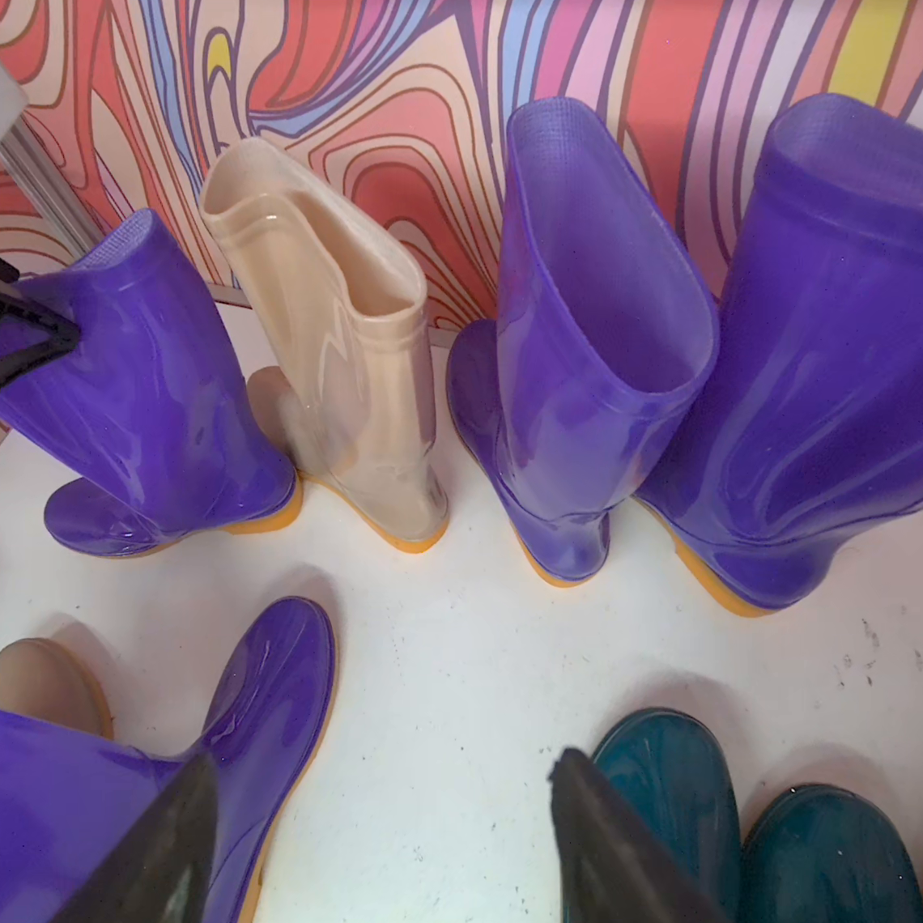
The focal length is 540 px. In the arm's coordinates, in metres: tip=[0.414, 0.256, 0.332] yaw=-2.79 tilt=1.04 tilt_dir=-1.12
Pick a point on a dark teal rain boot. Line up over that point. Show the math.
Dark teal rain boot: pixel (833, 899)
Going straight down, the gripper lands at: (471, 827)
Offset right in the image ≈ 0.180 m
Offset up in the image ≈ -0.029 m
Image right, in the arm's axes = (cos(yaw), sin(yaw)) = (cos(-2.79), sin(-2.79)) = (-0.939, -0.344)
Image up, in the arm's axes = (-sin(yaw), cos(yaw)) = (0.344, -0.939)
Move = offset right × image right + offset up × image up = 0.180 × (-0.939, -0.344) + (-0.029) × (0.344, -0.939) = (-0.179, -0.035) m
New position = tip + move = (0.414, 0.256) + (-0.179, -0.035) = (0.235, 0.221) m
Length of the move = √((-0.179)² + (-0.035)²) = 0.182 m
Already lined up (within 0.02 m)? 0.182 ≥ 0.02, so no
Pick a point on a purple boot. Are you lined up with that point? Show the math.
Purple boot: pixel (574, 379)
Going straight down, the gripper lands at: (471, 827)
Offset right in the image ≈ 0.059 m
Offset up in the image ≈ 0.130 m
Image right, in the arm's axes = (cos(yaw), sin(yaw)) = (cos(-2.79), sin(-2.79)) = (-0.939, -0.344)
Image up, in the arm's axes = (-sin(yaw), cos(yaw)) = (0.344, -0.939)
Move = offset right × image right + offset up × image up = 0.059 × (-0.939, -0.344) + 0.130 × (0.344, -0.939) = (-0.011, -0.142) m
New position = tip + move = (0.414, 0.256) + (-0.011, -0.142) = (0.403, 0.114) m
Length of the move = √((-0.011)² + (-0.142)²) = 0.142 m
Lined up (within 0.02 m)? 0.142 ≥ 0.02, so no
